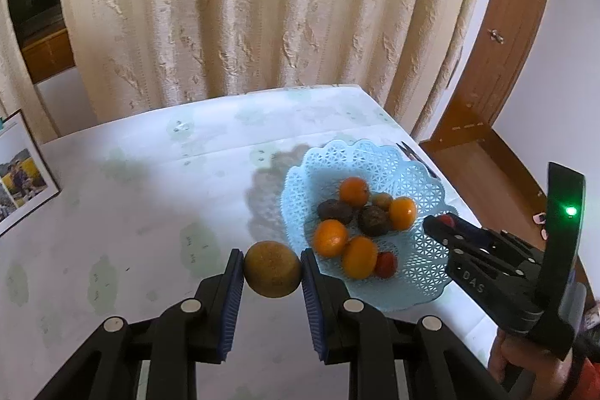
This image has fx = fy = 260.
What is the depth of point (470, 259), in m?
0.131
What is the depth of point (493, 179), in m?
1.490
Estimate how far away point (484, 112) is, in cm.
143.6
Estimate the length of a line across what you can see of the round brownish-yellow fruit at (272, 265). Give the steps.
Actual size ≈ 2.7 cm
Opposite edges: (272, 241), (272, 298)
Size in the image = 298 − 241 = 57 px
